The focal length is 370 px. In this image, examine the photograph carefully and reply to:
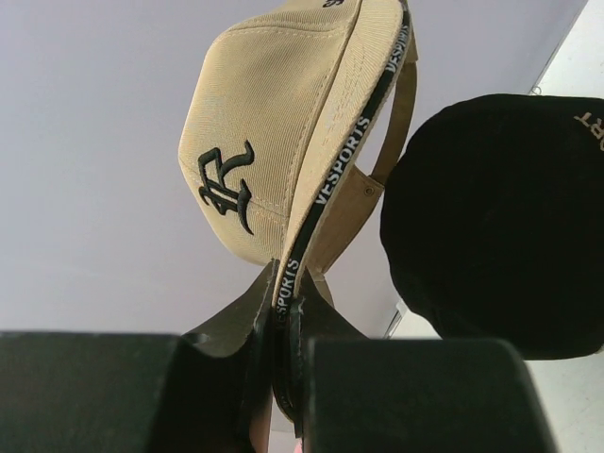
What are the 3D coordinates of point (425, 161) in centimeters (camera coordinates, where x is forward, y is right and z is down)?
(23.8, 7.9, -4.5)

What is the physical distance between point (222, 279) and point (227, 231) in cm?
52.4

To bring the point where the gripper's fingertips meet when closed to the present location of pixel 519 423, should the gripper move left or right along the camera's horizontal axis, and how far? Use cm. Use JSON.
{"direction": "right", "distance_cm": 2.5}

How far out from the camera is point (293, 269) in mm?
103

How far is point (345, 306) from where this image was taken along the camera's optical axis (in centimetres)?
76.1

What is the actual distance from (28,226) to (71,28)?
32.8 centimetres

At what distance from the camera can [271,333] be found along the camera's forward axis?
0.093m

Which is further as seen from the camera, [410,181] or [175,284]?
[175,284]

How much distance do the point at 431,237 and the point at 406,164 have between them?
5.6cm

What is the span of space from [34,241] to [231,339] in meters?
0.706

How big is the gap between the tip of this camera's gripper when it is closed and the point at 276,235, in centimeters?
2.7

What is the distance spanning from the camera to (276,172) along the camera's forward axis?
163mm

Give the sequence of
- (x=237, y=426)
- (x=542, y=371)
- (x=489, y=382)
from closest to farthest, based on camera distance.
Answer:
(x=489, y=382) → (x=237, y=426) → (x=542, y=371)

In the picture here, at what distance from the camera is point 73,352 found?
0.034m

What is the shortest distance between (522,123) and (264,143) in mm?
151

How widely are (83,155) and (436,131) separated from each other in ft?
1.730

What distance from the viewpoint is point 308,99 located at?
158mm

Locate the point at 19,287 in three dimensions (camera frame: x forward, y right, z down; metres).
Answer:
(0.674, -0.522, 0.102)

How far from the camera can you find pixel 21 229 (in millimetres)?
610

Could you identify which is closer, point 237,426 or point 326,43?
point 237,426

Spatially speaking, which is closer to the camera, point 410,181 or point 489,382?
point 489,382

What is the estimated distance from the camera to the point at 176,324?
2.462ft

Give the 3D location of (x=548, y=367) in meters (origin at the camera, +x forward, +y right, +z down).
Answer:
(0.385, 0.259, 0.143)

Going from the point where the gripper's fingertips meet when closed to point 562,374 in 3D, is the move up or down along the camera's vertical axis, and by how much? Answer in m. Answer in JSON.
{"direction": "down", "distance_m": 0.127}

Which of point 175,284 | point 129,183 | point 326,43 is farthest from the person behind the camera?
point 175,284

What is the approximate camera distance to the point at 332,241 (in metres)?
0.214

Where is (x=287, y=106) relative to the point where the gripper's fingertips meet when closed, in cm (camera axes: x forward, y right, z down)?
(1.5, 0.0, -7.2)
